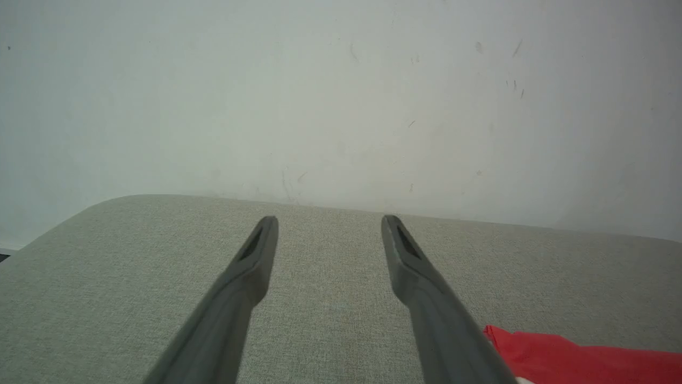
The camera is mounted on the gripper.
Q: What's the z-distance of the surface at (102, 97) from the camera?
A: 0.484 m.
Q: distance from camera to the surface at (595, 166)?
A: The depth is 0.511 m.
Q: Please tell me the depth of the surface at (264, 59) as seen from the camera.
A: Close to 0.440 m.
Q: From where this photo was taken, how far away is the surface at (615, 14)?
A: 0.381 m or so.
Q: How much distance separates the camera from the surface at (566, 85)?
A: Around 0.438 m.
